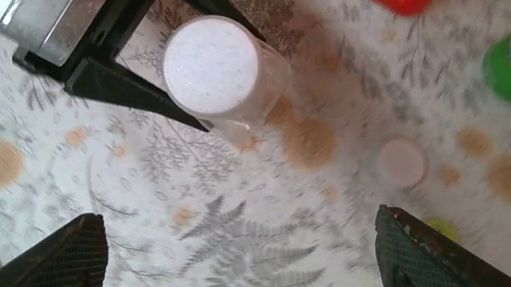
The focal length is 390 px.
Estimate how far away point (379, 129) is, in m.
0.34
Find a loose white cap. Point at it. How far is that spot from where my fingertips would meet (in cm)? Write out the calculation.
Where the fingertips would meet: pixel (240, 229), depth ≈ 9.6 cm
Loose white cap: pixel (402, 161), depth ≈ 31.9 cm
Ahead = object depth - fingertip depth = 31.9 - 9.6 = 22.3 cm
Right of the fingertips ≈ 13.8 cm
Down from the fingertips ≈ 1.9 cm
Distance = √(ahead² + right² + down²) = √(22.3² + 13.8² + 1.9²) = 26.3 cm
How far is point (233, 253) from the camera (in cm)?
30.9
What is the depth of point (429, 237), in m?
0.07
